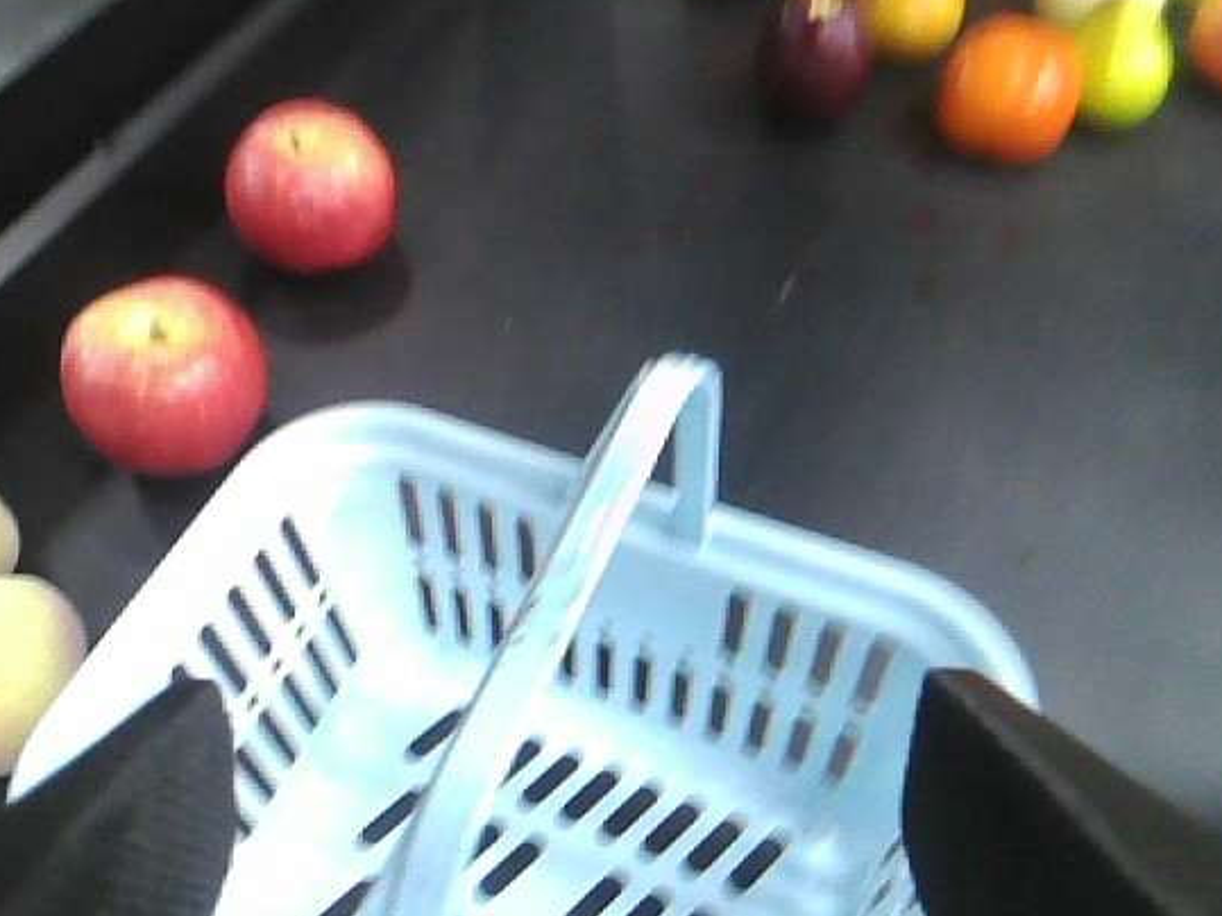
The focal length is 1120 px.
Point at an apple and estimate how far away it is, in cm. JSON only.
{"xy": [162, 375], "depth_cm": 53.7}
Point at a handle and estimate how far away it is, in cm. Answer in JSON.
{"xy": [561, 611], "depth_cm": 24.9}
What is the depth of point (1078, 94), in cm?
71.1
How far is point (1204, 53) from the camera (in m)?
0.751
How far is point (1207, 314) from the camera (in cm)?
63.4
